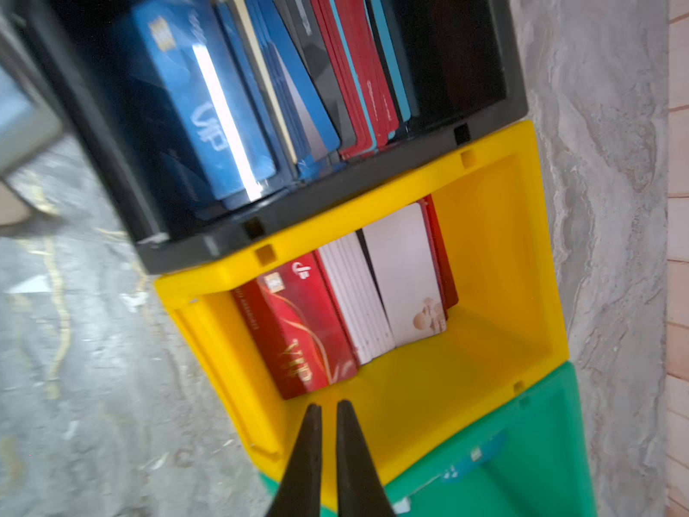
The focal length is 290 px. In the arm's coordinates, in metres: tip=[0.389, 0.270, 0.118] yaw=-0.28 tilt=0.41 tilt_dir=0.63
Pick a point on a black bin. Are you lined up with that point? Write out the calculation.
Black bin: pixel (200, 246)
Spot straight below the gripper: (288, 321)
Error right in the image ≈ -0.038 m
Error up in the image ≈ 0.052 m
Image right, in the arm's axes = (cos(yaw), sin(yaw)) = (cos(-0.28), sin(-0.28)) = (0.961, -0.276)
Image up, in the arm's axes = (-sin(yaw), cos(yaw)) = (0.276, 0.961)
Move = error right × image right + error up × image up = -0.038 × (0.961, -0.276) + 0.052 × (0.276, 0.961) = (-0.022, 0.060) m
Target = tip + move = (0.389, 0.270) + (-0.022, 0.060) = (0.367, 0.330) m
Length of the move = √((-0.022)² + 0.060²) = 0.064 m
Lined up (within 0.02 m)? 0.064 ≥ 0.02, so no
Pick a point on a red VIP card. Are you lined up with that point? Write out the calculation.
Red VIP card: pixel (303, 339)
Spot straight below the gripper: (288, 321)
Error right in the image ≈ 0.010 m
Error up in the image ≈ -0.012 m
Image right, in the arm's axes = (cos(yaw), sin(yaw)) = (cos(-0.28), sin(-0.28)) = (0.961, -0.276)
Image up, in the arm's axes = (-sin(yaw), cos(yaw)) = (0.276, 0.961)
Move = error right × image right + error up × image up = 0.010 × (0.961, -0.276) + (-0.012) × (0.276, 0.961) = (0.006, -0.014) m
Target = tip + move = (0.389, 0.270) + (0.006, -0.014) = (0.395, 0.256) m
Length of the move = √(0.006² + (-0.014)²) = 0.015 m
Lined up (within 0.02 m)? 0.015 < 0.02, so yes
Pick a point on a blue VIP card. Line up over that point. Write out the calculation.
Blue VIP card: pixel (210, 120)
Spot straight below the gripper: (288, 321)
Error right in the image ≈ -0.038 m
Error up in the image ≈ 0.106 m
Image right, in the arm's axes = (cos(yaw), sin(yaw)) = (cos(-0.28), sin(-0.28)) = (0.961, -0.276)
Image up, in the arm's axes = (-sin(yaw), cos(yaw)) = (0.276, 0.961)
Move = error right × image right + error up × image up = -0.038 × (0.961, -0.276) + 0.106 × (0.276, 0.961) = (-0.007, 0.112) m
Target = tip + move = (0.389, 0.270) + (-0.007, 0.112) = (0.382, 0.382) m
Length of the move = √((-0.007)² + 0.112²) = 0.112 m
Lined up already (within 0.02 m)? 0.112 ≥ 0.02, so no
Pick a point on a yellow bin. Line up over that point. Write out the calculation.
Yellow bin: pixel (491, 268)
Spot straight below the gripper: (288, 321)
Error right in the image ≈ 0.113 m
Error up in the image ≈ 0.033 m
Image right, in the arm's axes = (cos(yaw), sin(yaw)) = (cos(-0.28), sin(-0.28)) = (0.961, -0.276)
Image up, in the arm's axes = (-sin(yaw), cos(yaw)) = (0.276, 0.961)
Move = error right × image right + error up × image up = 0.113 × (0.961, -0.276) + 0.033 × (0.276, 0.961) = (0.118, 0.001) m
Target = tip + move = (0.389, 0.270) + (0.118, 0.001) = (0.507, 0.271) m
Length of the move = √(0.118² + 0.001²) = 0.118 m
Lined up already (within 0.02 m)? 0.118 ≥ 0.02, so no
